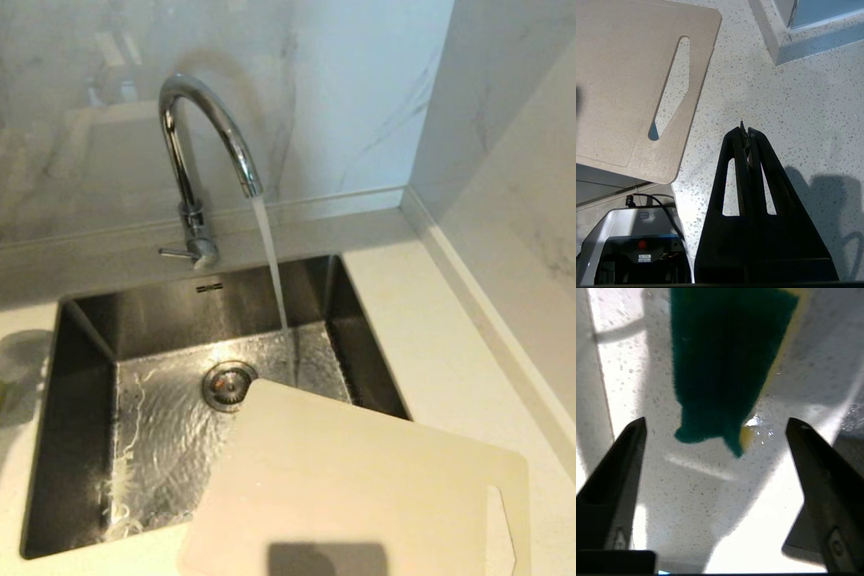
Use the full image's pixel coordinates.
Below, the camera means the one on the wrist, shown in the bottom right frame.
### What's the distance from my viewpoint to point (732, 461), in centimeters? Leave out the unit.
18.7

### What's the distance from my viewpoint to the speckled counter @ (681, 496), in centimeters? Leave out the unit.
22.0

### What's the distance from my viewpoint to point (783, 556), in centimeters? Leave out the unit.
25.5

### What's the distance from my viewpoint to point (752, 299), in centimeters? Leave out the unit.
11.4

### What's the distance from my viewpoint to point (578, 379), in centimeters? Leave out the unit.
13.0

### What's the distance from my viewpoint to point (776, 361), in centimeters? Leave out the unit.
14.0

